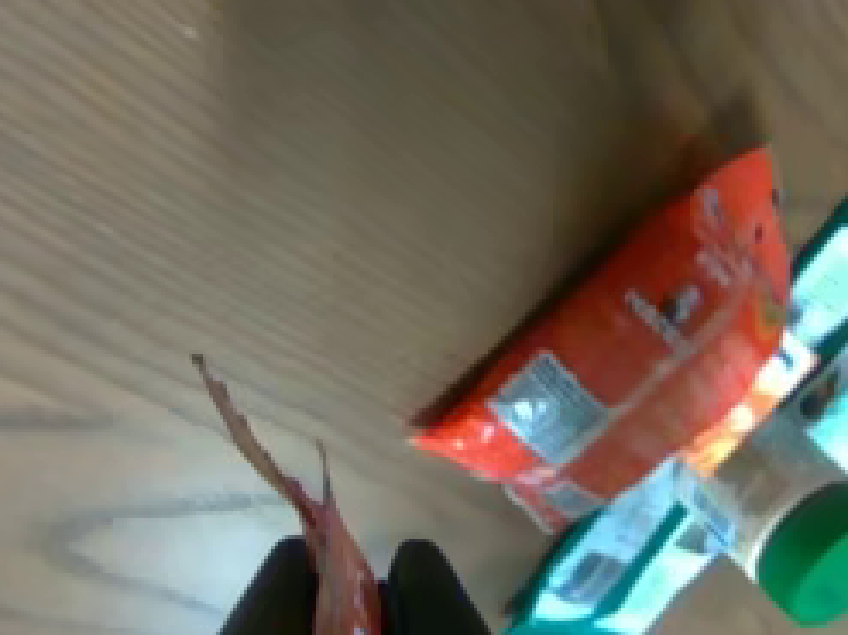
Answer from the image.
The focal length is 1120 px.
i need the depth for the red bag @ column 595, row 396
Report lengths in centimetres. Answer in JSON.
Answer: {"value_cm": 41.1}
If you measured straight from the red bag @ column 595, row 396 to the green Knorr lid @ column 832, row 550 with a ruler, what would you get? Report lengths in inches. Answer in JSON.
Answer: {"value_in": 6.1}
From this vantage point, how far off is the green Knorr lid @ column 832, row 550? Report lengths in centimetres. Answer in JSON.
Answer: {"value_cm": 47.8}
